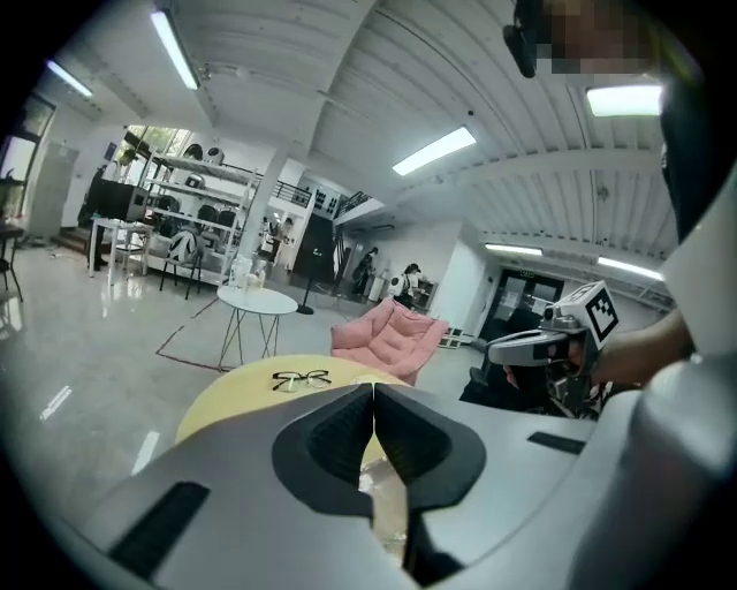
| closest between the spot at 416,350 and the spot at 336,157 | The spot at 416,350. |
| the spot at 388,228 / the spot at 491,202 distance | 2.98 meters. |
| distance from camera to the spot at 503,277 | 4.16 meters. |
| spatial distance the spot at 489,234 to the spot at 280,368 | 4.38 meters. |
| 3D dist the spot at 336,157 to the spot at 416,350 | 3.45 meters. |
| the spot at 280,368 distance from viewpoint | 0.40 meters. |
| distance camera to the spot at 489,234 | 3.30 meters. |
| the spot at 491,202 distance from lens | 2.33 meters. |
